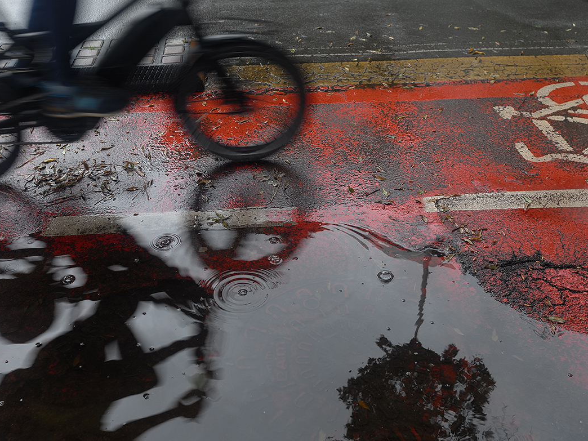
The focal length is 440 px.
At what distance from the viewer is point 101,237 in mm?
3355

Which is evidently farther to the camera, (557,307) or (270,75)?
(270,75)

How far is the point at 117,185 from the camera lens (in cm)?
386

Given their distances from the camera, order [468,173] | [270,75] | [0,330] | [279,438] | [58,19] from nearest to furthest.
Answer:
[279,438] < [0,330] < [58,19] < [468,173] < [270,75]

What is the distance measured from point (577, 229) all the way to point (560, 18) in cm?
501

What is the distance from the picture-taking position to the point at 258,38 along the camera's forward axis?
19.8 ft

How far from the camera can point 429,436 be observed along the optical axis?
86.0 inches

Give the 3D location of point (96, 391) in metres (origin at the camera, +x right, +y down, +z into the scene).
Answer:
(-1.07, 0.92, 2.38)

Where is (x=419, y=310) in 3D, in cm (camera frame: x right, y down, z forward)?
(78, 56, 276)

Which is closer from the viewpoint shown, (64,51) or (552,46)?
(64,51)

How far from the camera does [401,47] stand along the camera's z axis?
19.6ft

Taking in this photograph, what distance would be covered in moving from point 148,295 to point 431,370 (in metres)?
1.79

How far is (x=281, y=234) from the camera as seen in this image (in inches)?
131

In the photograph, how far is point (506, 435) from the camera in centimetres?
219

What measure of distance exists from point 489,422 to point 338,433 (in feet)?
2.50

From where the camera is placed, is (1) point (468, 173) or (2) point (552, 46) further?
(2) point (552, 46)

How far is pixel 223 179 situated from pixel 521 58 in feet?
14.1

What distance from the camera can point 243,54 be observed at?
3477mm

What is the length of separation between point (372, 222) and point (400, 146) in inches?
46.3

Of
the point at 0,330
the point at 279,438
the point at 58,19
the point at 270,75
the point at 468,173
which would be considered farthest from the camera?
the point at 270,75

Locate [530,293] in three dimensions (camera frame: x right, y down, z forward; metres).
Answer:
(1.51, 0.47, 2.84)

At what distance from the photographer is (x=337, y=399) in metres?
2.33

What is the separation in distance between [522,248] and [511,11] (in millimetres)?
5404
